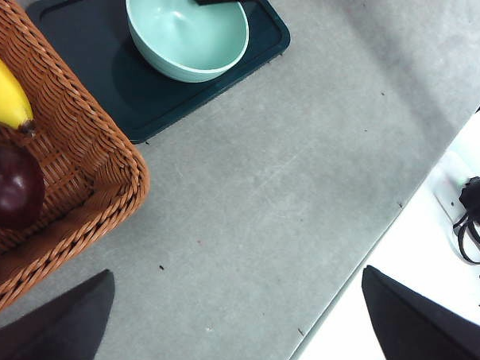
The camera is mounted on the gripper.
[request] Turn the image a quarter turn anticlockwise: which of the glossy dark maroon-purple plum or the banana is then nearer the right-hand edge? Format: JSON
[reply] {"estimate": "the glossy dark maroon-purple plum"}
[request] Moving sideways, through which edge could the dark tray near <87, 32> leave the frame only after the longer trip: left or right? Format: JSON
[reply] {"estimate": "right"}
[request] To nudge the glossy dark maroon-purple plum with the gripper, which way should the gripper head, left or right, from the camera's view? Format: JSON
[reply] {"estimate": "left"}
